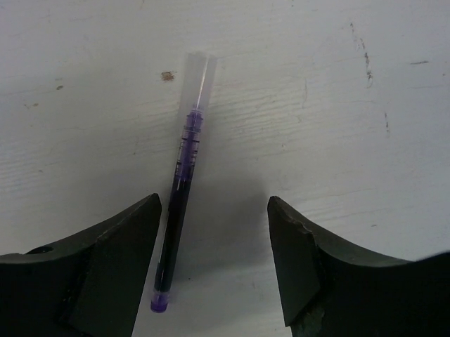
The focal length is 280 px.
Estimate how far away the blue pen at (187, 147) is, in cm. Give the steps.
Actual size: about 14.3 cm
Edge pixels: (159, 311), (203, 54)
Size in pixels = sqrt((203 - 159)^2 + (311 - 54)^2) = 261 px
Distance = focal length * actual size / size in pixels = 280 * 14.3 / 261 = 15.3 cm
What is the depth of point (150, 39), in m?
0.142
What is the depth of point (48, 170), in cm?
14.5
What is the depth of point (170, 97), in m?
0.146
